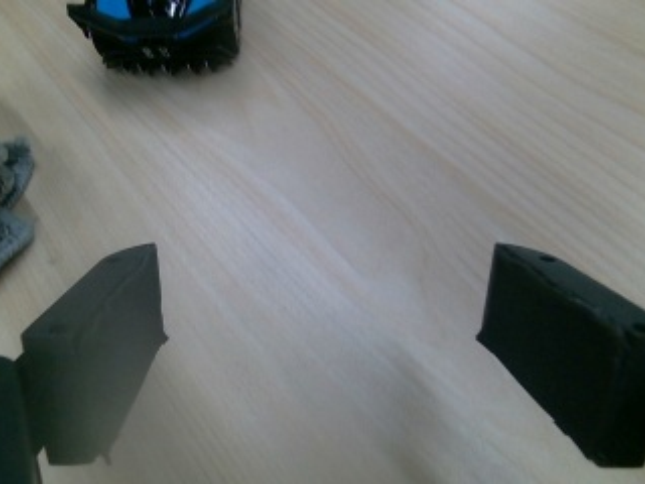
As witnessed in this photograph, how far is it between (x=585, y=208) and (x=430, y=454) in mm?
107

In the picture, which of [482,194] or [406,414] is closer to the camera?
[406,414]

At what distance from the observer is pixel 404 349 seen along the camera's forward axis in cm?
14.2

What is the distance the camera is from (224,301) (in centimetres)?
14.7

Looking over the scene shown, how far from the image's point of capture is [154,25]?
16.8cm

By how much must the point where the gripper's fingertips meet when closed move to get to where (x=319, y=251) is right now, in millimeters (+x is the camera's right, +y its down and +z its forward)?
(0, -3, 45)

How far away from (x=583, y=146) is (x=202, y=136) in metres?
0.155

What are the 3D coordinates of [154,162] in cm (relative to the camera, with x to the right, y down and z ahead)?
(-6.9, -3.3, 17.3)

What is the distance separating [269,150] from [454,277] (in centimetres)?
8.7

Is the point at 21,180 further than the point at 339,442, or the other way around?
the point at 21,180

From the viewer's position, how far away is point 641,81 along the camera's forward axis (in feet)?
0.665

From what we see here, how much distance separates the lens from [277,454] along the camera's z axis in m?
0.126

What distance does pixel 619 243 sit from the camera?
16.4cm

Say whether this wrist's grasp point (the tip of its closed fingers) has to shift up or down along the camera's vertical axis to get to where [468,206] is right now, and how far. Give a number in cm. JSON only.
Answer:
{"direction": "up", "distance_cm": 2.0}

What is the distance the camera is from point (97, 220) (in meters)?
0.160

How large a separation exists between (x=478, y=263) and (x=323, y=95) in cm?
9.7

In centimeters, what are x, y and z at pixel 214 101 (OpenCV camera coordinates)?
(-4.8, -6.2, 19.0)

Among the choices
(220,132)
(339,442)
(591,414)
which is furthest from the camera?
(220,132)

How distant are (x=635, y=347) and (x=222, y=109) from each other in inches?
6.59

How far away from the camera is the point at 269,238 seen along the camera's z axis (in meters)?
0.159

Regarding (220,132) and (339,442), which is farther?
(220,132)

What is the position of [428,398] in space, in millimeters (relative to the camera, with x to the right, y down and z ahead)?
(32, 47, 136)

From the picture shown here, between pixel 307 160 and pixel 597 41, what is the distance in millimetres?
152

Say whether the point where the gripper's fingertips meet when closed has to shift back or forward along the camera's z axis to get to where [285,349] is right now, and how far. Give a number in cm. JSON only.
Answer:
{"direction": "forward", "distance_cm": 2.8}

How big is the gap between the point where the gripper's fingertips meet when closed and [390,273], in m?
0.049

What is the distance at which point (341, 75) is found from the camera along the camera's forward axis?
0.200m

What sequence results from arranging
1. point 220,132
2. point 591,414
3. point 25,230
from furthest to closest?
point 220,132 > point 25,230 > point 591,414
